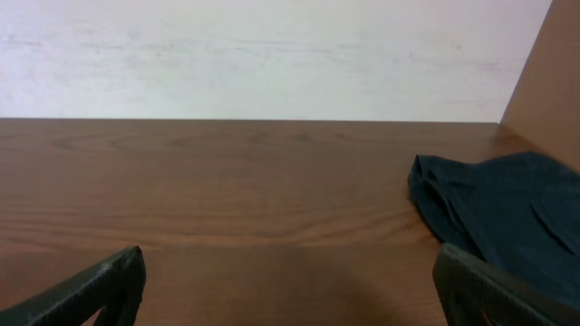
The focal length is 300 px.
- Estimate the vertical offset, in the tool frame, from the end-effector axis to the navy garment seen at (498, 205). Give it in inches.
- Shift 4.8 inches down.
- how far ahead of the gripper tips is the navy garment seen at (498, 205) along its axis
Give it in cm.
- Roughly 22.9 centimeters ahead of the tips.
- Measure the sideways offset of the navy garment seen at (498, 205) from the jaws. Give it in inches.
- Close to 10.0 inches to the right.
